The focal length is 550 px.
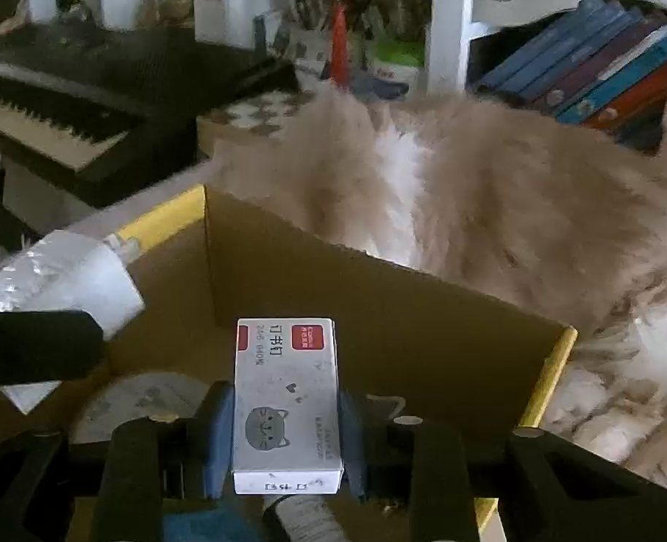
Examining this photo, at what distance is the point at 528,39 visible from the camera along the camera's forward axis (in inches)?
24.19

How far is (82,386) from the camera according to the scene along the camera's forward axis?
0.30m

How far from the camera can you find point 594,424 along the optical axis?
1.028 feet

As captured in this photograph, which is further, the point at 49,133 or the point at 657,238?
the point at 49,133

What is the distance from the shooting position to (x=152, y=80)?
0.77m

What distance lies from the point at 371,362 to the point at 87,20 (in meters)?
1.18

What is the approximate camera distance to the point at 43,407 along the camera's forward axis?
0.913 feet

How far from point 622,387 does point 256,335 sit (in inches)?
11.49

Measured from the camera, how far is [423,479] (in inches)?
2.98

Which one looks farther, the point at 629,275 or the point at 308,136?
the point at 308,136

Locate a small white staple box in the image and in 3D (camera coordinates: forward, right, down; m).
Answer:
(287,405), at (0.122, -0.010, 0.031)

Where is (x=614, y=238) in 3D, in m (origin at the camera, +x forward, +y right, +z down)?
(0.360, 0.204, -0.023)

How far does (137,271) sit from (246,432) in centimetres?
22.2

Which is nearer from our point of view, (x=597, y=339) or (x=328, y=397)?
(x=328, y=397)

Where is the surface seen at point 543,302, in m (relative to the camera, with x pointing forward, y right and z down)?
(0.382, 0.155, 0.023)

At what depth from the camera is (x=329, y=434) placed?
119 mm

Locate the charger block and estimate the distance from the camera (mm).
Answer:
(61, 284), 138 mm

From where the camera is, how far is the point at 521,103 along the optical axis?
0.64 m

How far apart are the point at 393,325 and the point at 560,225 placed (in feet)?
0.56
